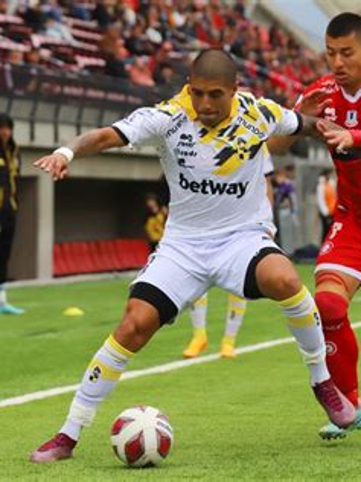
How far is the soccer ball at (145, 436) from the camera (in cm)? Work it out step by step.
Edges: (109, 436), (174, 436)
Physical size ≈ 31.0 cm
Size in pixels = 174 - 109 = 65 px
Focal length ≈ 1520 px
Depth = focal length · physical size / size in pixels = 1520 · 31.0 / 65 = 724.9 cm
